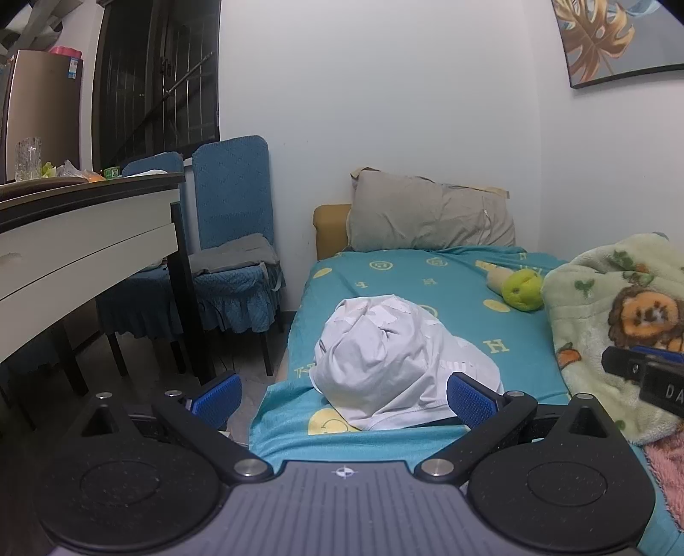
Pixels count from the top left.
Could you estimate how far pixel x=293, y=273 is from the camera, in millimetres? No need to be exact. Digits only. Answer: 1461
does the camera sit more than 710 millimeters from pixel x=245, y=57 Answer: yes
What's the camera's distance to pixel x=119, y=277, in millimetres? No need to be exact. Digits only. Answer: 502
Please estimate how far pixel x=119, y=271 lies from pixel x=565, y=169. In millimetres, please. No need to be exact. Digits only. Answer: 1595
Estimate the camera's range to pixel x=516, y=233. In millimetres, please. No need to be exact. Digits only. Answer: 1370
Pixel x=211, y=165 — depth, in millimetres? No need to be exact. Digits only. Answer: 1232
